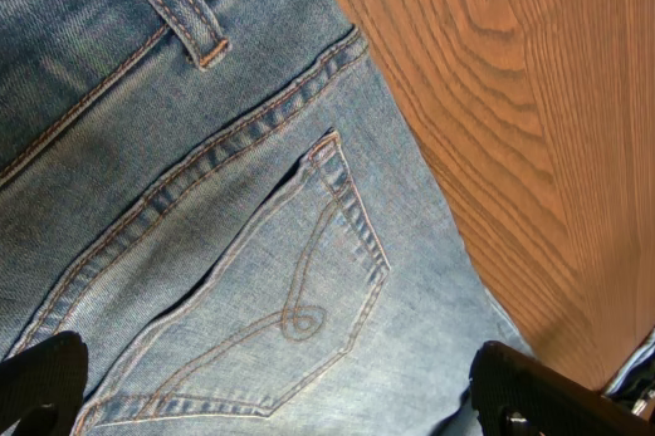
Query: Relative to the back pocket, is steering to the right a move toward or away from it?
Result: away from
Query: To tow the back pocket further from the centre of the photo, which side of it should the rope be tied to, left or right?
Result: left
